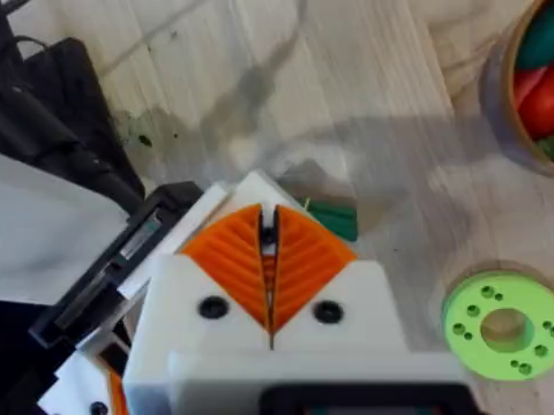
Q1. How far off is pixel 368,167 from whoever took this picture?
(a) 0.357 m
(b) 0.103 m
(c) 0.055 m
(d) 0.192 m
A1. (a) 0.357 m

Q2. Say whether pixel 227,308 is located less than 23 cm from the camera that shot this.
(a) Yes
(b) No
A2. (a) Yes

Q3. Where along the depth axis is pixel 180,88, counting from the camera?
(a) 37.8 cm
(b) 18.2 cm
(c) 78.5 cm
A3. (a) 37.8 cm

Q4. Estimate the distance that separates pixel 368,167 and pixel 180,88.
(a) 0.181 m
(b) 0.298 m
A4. (a) 0.181 m

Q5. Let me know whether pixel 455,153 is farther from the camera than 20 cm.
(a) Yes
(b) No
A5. (a) Yes

